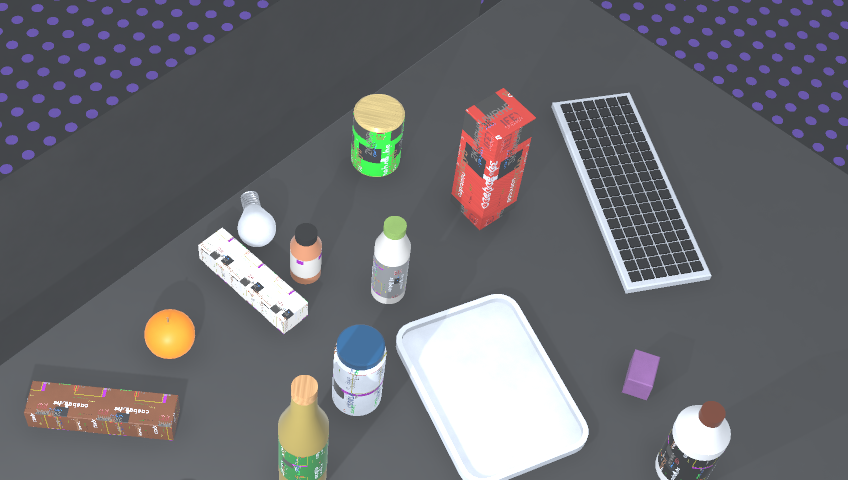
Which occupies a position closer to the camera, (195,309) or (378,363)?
(378,363)

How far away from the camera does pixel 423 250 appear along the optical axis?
1.837m

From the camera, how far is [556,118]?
200.2cm

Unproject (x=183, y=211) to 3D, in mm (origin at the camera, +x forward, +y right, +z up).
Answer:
(2041, -384, 45)

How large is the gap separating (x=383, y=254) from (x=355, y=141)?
9.54 inches

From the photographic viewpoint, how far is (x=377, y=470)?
1.630 m

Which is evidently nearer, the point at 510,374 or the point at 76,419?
the point at 76,419

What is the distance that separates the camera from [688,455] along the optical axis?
1.575 meters

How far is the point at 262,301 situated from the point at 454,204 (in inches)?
13.34

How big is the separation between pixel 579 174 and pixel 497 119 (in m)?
0.262

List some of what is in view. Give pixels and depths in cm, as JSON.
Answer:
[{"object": "keyboard", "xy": [630, 193], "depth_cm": 191.1}, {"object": "bottle", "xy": [305, 254], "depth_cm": 173.0}]

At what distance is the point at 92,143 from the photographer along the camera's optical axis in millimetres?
1747

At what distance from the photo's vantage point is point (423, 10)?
2.242 metres

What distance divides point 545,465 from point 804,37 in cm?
178.7

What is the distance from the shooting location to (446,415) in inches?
66.17

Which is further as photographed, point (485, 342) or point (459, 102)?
point (459, 102)

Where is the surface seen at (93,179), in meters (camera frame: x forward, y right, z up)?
(1.801, -0.465, 0.085)

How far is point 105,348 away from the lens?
1.699m
